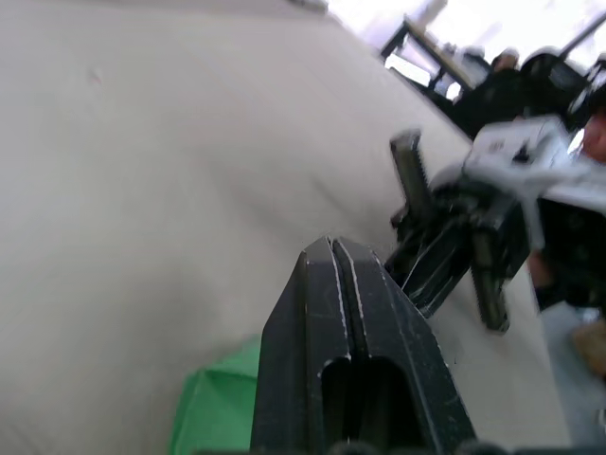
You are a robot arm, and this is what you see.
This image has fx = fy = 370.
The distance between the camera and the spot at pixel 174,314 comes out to 12.6 centimetres.
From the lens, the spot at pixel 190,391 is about 11.1 centimetres away.
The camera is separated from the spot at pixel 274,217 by 18.7 centimetres.
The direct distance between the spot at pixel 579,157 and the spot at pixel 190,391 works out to 24.1 centimetres.
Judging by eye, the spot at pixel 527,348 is 25.2 centimetres from the camera.
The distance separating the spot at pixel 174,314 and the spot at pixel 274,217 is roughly 7.6 centimetres.
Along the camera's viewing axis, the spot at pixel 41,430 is 8.8 centimetres out.
